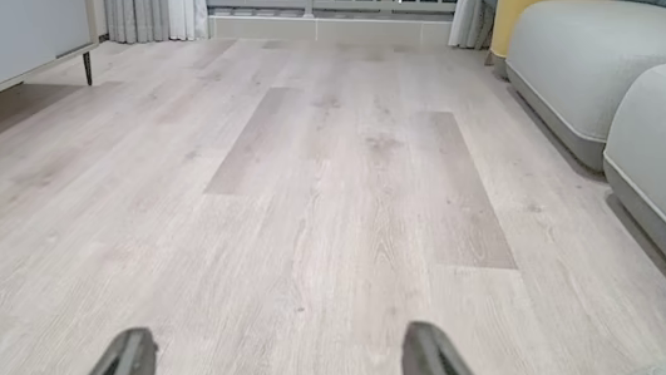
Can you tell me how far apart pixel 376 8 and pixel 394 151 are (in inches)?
94.97

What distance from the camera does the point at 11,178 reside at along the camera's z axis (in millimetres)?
1686

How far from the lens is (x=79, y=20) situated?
247.0cm

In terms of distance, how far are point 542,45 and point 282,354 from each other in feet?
5.681

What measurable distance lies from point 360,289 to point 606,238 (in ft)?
2.042

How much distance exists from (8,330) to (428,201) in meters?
1.048

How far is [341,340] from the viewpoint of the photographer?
1.056m

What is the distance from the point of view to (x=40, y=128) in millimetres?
2123

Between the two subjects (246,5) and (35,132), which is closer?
(35,132)

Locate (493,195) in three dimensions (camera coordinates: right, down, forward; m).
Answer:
(0.420, 0.025, 1.704)

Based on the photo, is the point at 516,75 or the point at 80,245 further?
the point at 516,75

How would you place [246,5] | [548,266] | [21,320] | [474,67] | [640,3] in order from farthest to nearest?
[246,5] → [474,67] → [640,3] → [548,266] → [21,320]

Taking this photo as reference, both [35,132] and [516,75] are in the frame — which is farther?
[516,75]

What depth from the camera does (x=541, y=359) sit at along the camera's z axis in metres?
1.035

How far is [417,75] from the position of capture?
121.85 inches

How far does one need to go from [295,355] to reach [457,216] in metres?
0.693

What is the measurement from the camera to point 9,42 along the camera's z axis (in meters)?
1.978

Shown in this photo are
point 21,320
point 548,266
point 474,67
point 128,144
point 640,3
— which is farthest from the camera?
point 474,67

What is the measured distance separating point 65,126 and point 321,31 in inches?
84.23

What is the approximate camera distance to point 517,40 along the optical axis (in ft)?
9.017

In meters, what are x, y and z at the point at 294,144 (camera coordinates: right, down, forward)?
(-0.129, -0.135, 2.065)

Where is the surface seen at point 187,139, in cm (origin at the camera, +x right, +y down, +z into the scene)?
(-48.7, -15.6, 207.5)

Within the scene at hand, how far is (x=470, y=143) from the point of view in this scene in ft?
7.012
